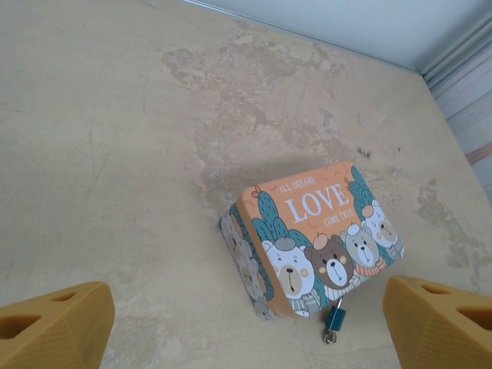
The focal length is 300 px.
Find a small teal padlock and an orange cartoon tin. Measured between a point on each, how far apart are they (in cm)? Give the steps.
Small teal padlock: pixel (334, 323), depth ≈ 32.7 cm
Orange cartoon tin: pixel (310, 234), depth ≈ 30.0 cm
Offset across the image ≈ 10.8 cm
Depth offset = 32.7 - 30.0 = 2.7 cm
Total distance = sqrt(offset across the image^2 + depth offset^2) = sqrt(10.8^2 + 2.7^2) = 11.1 cm
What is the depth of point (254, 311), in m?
0.316
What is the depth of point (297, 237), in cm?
29.2
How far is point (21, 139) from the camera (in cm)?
30.2
